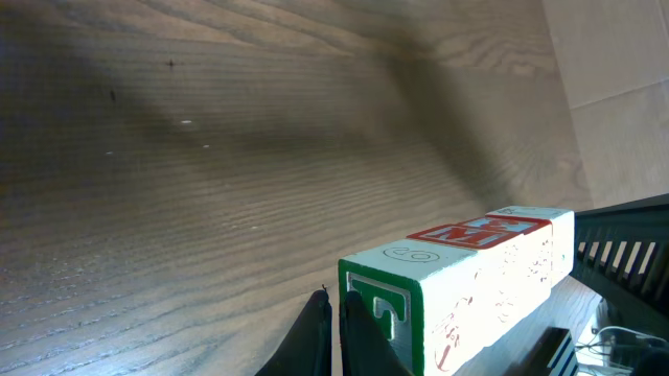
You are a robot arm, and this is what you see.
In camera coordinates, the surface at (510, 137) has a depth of 50.8 cm.
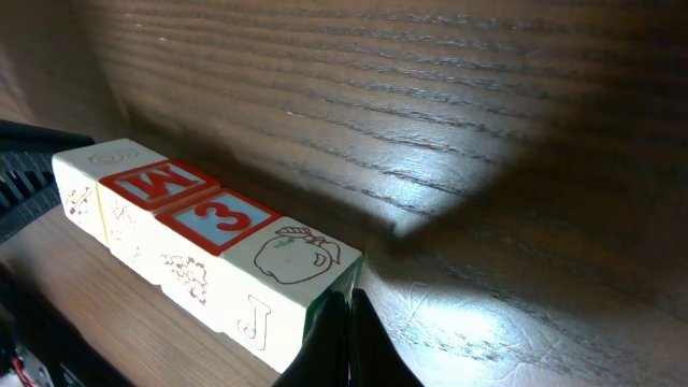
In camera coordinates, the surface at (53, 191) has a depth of 14.7 cm.
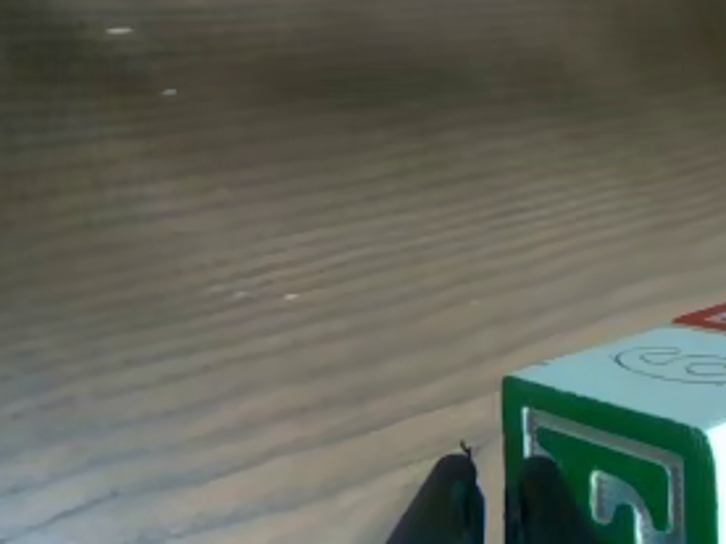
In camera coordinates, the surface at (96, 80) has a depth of 20.6 cm.
